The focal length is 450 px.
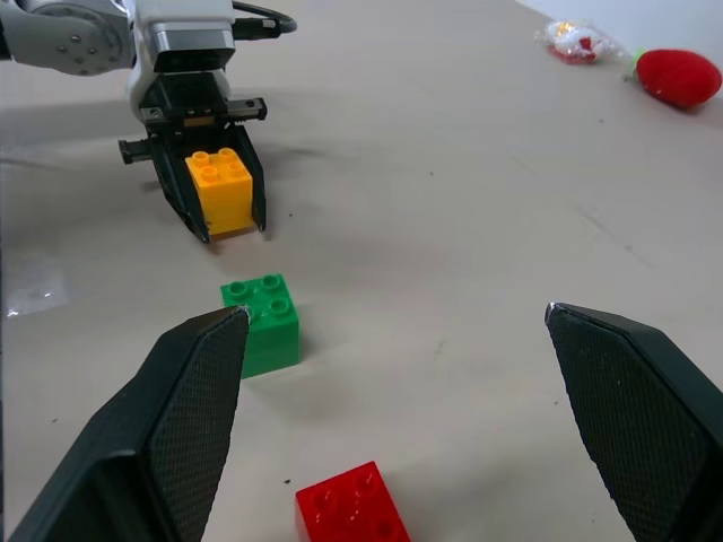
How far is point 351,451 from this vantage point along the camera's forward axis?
19.8 centimetres

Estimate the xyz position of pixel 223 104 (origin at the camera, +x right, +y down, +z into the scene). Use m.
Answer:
(-0.084, -0.104, 0.281)

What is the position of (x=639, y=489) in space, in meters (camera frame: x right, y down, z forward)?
(0.044, 0.034, 0.070)

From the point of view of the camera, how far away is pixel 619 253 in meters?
0.32

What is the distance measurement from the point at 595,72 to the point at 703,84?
117 mm

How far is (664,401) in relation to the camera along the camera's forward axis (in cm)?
6.5

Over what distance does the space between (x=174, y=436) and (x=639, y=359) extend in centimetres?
7.1

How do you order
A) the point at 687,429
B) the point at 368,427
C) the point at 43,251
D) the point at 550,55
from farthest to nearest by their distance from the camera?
the point at 550,55 → the point at 43,251 → the point at 368,427 → the point at 687,429

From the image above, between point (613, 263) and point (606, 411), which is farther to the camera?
point (613, 263)

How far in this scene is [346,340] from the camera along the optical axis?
24.0 centimetres

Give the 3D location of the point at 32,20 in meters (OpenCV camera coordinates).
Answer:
(-0.189, -0.145, 0.259)

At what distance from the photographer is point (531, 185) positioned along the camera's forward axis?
1.224 feet

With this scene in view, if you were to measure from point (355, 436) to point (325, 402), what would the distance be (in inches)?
0.85

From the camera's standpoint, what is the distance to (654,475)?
67mm

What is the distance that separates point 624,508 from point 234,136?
0.28 m

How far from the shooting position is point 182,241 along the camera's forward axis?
0.28m

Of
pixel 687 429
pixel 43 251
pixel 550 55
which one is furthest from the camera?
pixel 550 55

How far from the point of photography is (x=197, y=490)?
0.229ft

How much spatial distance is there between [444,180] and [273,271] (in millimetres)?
167

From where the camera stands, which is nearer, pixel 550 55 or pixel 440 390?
pixel 440 390

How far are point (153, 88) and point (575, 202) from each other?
319mm

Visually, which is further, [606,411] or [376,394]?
[376,394]

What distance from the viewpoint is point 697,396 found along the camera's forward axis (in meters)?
0.06
